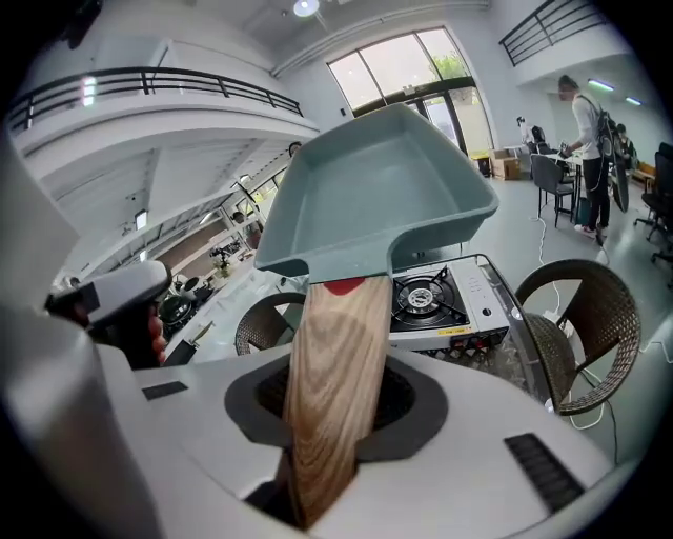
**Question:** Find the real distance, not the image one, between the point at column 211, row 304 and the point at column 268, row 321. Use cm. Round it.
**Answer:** 80 cm

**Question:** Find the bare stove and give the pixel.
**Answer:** column 435, row 299

